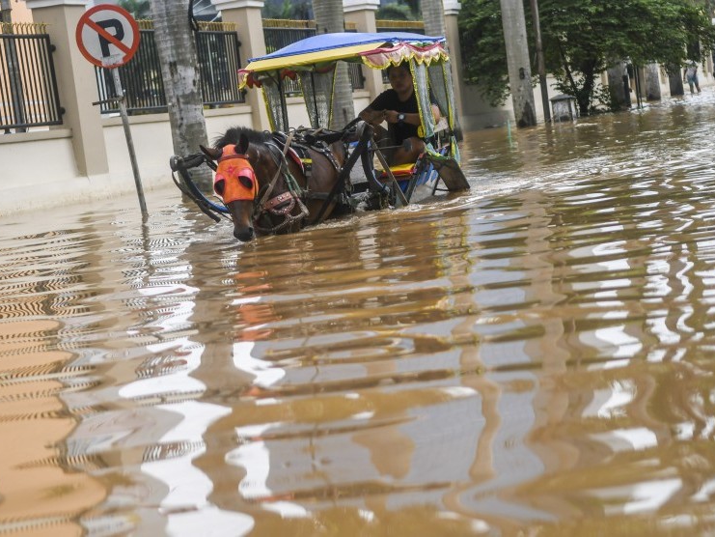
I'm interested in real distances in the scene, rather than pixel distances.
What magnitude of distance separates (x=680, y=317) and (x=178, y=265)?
202 inches

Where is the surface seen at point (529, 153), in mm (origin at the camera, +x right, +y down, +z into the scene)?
(2683, -1801, 19923)

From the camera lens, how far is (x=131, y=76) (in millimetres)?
22295

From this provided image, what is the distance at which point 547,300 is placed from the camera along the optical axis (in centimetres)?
560

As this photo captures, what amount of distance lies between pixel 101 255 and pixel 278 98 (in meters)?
4.21

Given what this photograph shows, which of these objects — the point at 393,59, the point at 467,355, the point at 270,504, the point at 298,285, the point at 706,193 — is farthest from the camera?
the point at 393,59

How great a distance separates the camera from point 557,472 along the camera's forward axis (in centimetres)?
307

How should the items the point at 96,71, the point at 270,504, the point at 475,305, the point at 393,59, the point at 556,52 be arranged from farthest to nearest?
the point at 556,52 → the point at 96,71 → the point at 393,59 → the point at 475,305 → the point at 270,504

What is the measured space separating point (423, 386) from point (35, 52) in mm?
16305

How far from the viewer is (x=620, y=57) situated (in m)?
35.9

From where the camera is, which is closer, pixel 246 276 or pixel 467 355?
pixel 467 355

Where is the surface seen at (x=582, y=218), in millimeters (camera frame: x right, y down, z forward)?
(1618, -358, 9180)

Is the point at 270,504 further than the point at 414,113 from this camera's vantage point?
No

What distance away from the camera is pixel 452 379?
166 inches

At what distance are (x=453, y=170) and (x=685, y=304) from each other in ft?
28.0

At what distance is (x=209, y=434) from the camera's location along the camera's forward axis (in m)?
3.83

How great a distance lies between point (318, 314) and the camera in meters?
6.06

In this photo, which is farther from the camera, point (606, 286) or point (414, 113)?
point (414, 113)

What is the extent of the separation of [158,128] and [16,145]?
4.29 meters

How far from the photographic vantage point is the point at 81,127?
19686 mm

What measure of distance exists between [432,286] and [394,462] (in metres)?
3.26

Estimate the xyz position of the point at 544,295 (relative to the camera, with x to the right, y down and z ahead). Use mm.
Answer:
(849, 120, 5782)

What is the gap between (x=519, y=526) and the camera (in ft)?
8.94
